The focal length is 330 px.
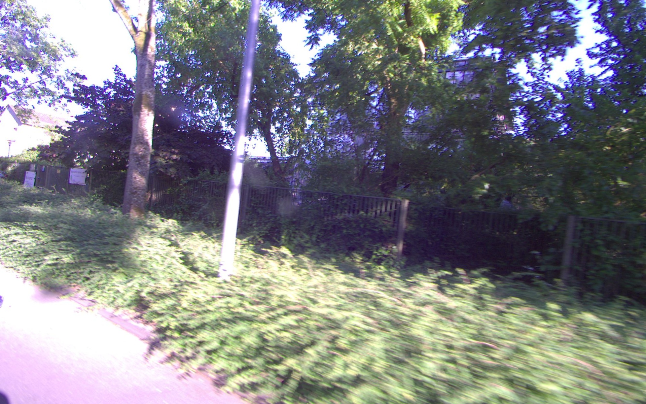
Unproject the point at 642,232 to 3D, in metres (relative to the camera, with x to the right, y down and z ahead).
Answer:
(5.48, 0.36, 5.72)

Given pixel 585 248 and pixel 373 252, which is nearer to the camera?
pixel 585 248

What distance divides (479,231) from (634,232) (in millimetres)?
3259

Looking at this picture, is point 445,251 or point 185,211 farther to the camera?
point 185,211

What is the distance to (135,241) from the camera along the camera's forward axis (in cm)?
478

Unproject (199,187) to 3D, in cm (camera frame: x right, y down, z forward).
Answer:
(-437, -79, 1164)

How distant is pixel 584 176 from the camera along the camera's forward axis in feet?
21.4

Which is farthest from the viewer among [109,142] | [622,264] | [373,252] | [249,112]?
[109,142]

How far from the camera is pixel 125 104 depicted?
46.7ft

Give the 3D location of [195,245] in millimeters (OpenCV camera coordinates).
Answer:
(-2044, 529, 5263)

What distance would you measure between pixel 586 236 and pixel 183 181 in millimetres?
11612

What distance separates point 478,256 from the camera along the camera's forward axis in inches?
338

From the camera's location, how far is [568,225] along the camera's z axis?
617 cm

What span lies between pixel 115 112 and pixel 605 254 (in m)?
17.3

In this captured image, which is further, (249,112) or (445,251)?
(445,251)

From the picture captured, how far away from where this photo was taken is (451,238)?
9.22 meters

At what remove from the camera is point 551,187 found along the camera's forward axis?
6.34 metres

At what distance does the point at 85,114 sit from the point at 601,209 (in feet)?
63.0

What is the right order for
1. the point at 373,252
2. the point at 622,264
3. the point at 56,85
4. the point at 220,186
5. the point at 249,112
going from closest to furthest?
the point at 249,112, the point at 622,264, the point at 373,252, the point at 220,186, the point at 56,85

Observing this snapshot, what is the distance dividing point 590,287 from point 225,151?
12.0 meters

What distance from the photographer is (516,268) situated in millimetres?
8477

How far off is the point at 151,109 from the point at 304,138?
848 centimetres

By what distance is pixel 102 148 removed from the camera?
13.4 meters
